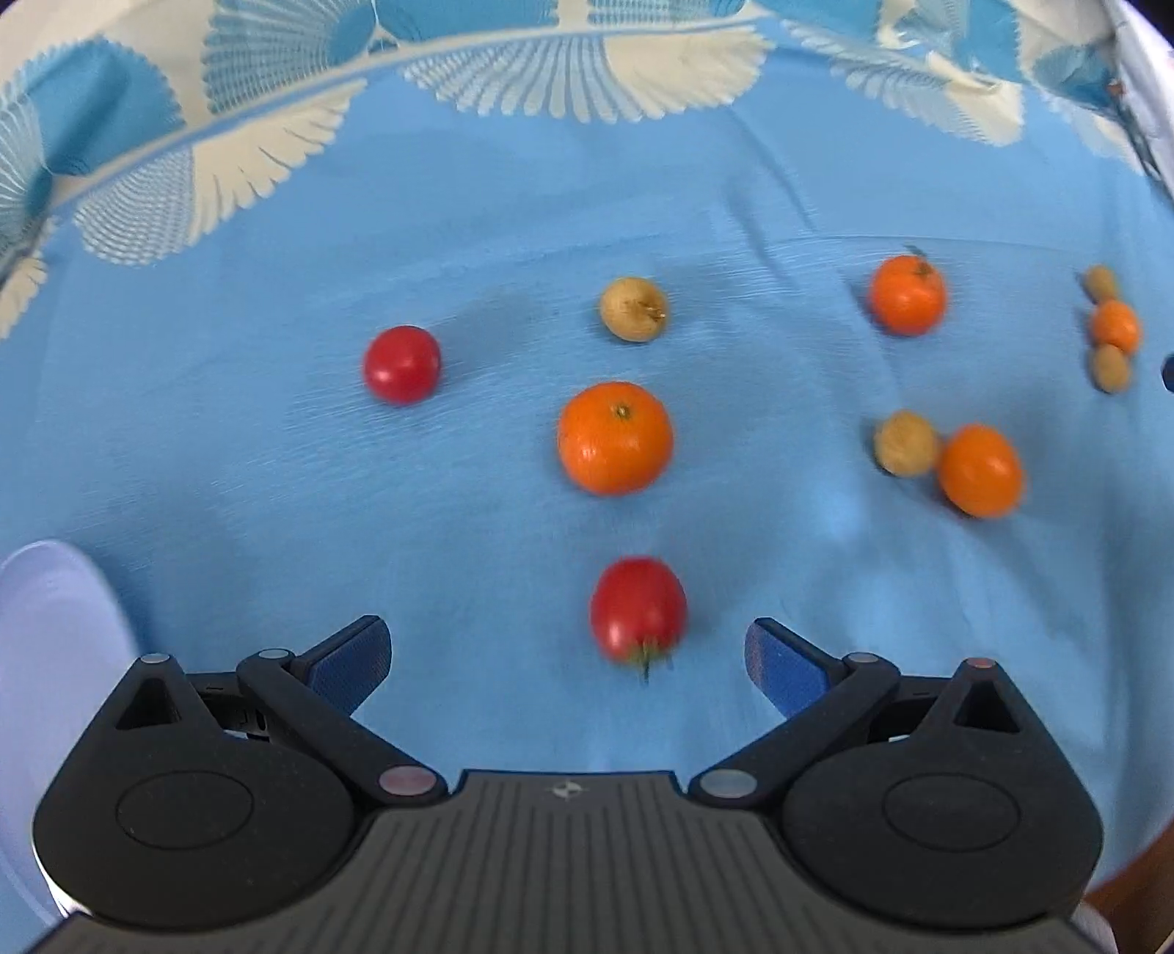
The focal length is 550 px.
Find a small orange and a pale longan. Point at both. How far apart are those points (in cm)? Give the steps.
Small orange: at (613, 428), depth ~ 16.9 cm
Pale longan: at (907, 445), depth ~ 17.4 cm
Offset in the image plane ~ 11.1 cm
Depth offset = 17.4 - 16.9 = 0.5 cm
Total distance = sqrt(offset in the image plane**2 + depth offset**2) = sqrt(11.1**2 + 0.5**2) = 11.1 cm
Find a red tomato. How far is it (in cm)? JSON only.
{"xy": [401, 365], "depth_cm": 19.0}
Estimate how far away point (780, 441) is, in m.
0.191
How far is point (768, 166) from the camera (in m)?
0.244
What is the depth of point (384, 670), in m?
0.128
